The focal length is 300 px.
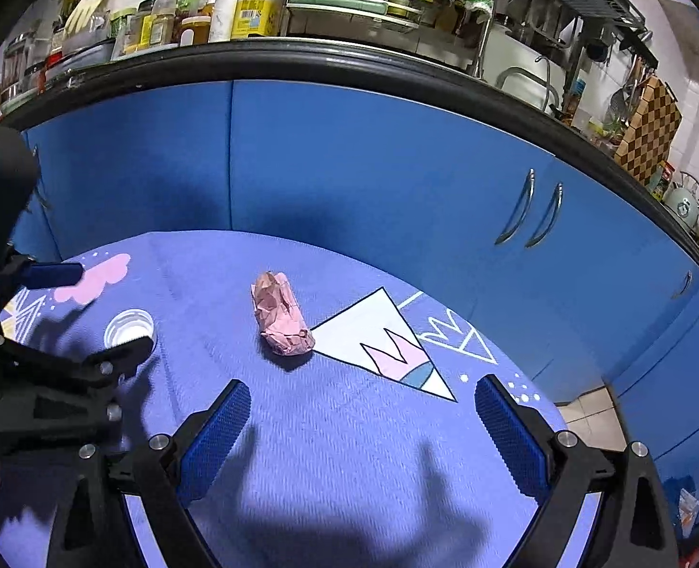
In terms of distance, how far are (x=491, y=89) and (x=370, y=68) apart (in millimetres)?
145

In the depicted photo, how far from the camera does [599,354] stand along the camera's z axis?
63.2cm

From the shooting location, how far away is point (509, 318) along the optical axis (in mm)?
481

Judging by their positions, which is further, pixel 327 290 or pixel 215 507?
pixel 327 290

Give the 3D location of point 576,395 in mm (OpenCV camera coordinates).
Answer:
(874, 423, 826)

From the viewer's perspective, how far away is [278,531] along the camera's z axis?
103 mm

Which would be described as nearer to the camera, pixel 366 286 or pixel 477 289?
pixel 366 286

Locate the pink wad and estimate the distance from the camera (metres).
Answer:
(282,320), 0.169 metres

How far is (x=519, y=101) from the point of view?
26.0cm

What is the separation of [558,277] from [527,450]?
1.551 ft

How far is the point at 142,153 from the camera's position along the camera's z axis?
25.5 centimetres

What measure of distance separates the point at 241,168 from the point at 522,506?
38.6cm

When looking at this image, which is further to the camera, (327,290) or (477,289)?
(477,289)

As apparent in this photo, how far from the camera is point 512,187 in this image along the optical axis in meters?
0.304

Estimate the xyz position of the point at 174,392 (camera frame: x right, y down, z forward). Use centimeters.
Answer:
(-10.6, 6.3, 14.5)

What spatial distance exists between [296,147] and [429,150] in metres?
0.137

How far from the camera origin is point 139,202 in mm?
296

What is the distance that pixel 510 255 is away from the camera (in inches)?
14.84
